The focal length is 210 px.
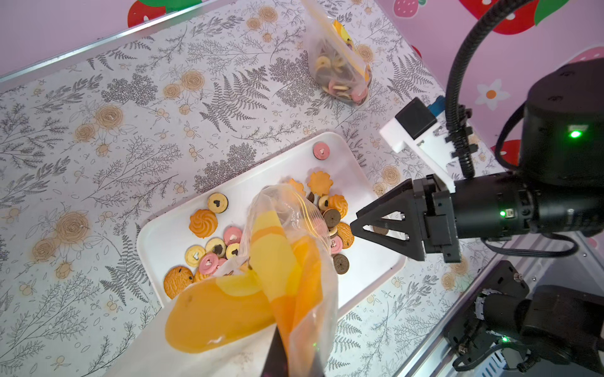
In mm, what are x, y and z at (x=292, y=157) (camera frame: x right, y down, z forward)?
(-4, -64, 381)

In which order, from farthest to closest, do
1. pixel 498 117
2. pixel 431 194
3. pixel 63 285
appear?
1. pixel 498 117
2. pixel 63 285
3. pixel 431 194

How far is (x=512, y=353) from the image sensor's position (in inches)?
15.17

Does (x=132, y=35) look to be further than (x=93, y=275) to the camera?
Yes

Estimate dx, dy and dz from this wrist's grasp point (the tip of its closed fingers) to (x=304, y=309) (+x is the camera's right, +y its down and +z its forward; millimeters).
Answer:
(4, -7, -9)

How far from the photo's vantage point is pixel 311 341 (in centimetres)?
7.3

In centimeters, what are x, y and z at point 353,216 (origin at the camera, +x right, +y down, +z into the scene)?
(10.6, 3.5, 38.2)

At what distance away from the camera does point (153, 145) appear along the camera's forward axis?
351mm

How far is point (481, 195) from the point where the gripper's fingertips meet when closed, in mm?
198

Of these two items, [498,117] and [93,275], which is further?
[498,117]

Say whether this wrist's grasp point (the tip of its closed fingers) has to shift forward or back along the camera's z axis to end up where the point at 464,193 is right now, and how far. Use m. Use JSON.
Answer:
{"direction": "forward", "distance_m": 0.100}

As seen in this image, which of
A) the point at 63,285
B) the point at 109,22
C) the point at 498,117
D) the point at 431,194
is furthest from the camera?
the point at 498,117

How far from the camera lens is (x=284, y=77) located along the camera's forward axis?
0.419 m

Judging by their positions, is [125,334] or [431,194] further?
[125,334]

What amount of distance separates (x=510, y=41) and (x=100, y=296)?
2.659 ft

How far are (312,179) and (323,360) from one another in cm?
31.1

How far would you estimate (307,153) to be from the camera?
390mm

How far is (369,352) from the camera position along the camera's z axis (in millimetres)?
342

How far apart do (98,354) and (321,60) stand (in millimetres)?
545

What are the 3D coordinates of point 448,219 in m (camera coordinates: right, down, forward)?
(0.136, 0.020, 0.186)

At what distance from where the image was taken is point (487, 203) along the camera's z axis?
0.184 m

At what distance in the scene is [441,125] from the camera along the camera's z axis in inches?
7.30

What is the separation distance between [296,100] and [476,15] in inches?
15.68

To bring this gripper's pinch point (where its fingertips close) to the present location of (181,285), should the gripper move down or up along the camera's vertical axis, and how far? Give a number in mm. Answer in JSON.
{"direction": "down", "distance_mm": 73}

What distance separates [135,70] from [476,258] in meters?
0.713

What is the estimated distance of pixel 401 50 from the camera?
48.9 centimetres
